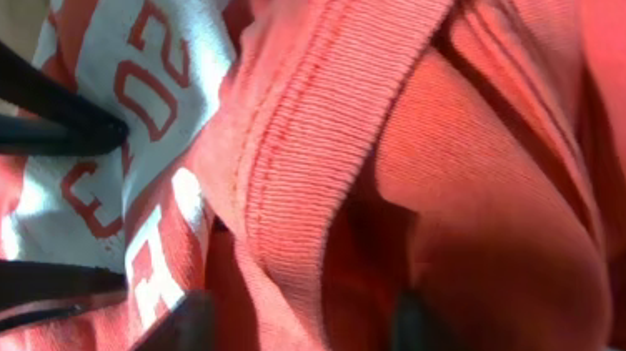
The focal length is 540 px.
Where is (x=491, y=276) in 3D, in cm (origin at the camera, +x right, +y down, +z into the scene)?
(2.9, 1.6, 8.8)

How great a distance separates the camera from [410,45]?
0.278 feet

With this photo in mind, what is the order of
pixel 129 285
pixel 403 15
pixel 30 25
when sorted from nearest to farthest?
1. pixel 403 15
2. pixel 129 285
3. pixel 30 25

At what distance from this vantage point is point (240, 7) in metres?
0.146

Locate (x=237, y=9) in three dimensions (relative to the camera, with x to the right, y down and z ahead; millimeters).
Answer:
(-21, -46, 145)

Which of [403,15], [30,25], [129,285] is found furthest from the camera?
[30,25]

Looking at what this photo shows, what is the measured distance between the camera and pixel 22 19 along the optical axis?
0.205 meters

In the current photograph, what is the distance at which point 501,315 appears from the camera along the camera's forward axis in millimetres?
88

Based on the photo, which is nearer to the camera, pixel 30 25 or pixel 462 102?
pixel 462 102

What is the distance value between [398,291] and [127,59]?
0.355ft

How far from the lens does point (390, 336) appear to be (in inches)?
3.79

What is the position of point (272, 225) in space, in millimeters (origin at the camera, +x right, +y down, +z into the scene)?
(-6, 8, 86)

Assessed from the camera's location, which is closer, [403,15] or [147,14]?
[403,15]

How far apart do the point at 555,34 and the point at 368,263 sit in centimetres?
5.2

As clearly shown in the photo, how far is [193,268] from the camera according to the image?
12.1cm

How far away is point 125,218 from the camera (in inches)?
5.82

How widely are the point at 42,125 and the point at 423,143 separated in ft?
0.404

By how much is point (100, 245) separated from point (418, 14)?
12.2 centimetres

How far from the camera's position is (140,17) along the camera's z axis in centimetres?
15.2

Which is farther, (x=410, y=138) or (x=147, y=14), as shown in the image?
(x=147, y=14)

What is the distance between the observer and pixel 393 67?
85 millimetres

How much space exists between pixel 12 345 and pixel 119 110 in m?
0.076

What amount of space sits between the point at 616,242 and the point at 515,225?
29mm
